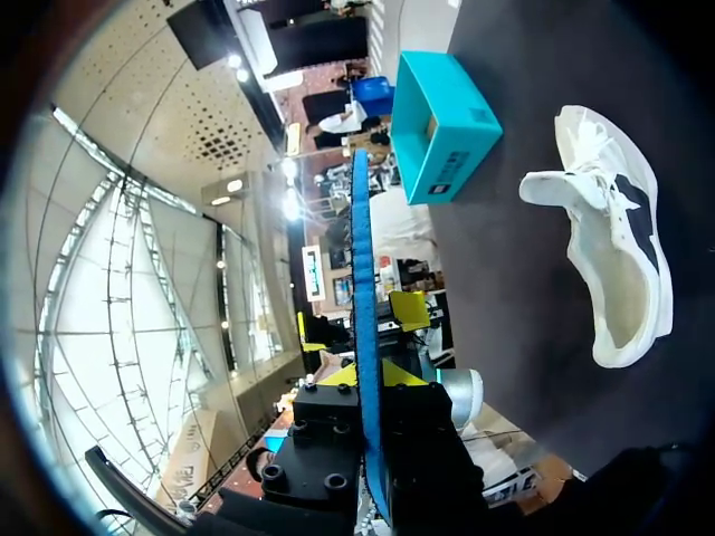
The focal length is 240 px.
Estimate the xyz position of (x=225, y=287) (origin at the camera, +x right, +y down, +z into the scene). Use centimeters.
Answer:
(-390.3, 34.0, 532.8)

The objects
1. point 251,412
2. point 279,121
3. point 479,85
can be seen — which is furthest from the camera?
point 279,121

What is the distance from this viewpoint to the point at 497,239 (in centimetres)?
47.5

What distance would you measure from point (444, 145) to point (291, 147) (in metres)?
6.34

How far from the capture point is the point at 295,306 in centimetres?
674.6

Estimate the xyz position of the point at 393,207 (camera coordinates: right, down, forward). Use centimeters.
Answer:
(10.9, -35.7, 120.8)

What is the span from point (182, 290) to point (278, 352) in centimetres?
349.3

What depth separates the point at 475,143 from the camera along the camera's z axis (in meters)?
0.39

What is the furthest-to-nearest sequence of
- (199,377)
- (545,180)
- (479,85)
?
(199,377), (479,85), (545,180)

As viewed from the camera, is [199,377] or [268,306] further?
[268,306]

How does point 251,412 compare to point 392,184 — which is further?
point 251,412

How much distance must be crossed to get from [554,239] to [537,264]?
6.6 centimetres

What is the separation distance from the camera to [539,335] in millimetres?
358

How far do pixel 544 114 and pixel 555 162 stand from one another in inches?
3.18

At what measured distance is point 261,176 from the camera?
5.70m

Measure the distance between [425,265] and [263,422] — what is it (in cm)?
585.7

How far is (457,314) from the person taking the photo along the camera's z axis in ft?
2.64

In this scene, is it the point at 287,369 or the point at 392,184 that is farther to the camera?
the point at 287,369

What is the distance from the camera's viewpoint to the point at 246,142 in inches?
189.98

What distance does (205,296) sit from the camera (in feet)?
15.06

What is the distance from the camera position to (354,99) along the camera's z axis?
8.030ft

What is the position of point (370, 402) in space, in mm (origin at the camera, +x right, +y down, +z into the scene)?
(-1, 41, 68)

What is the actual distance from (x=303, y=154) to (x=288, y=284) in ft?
12.19
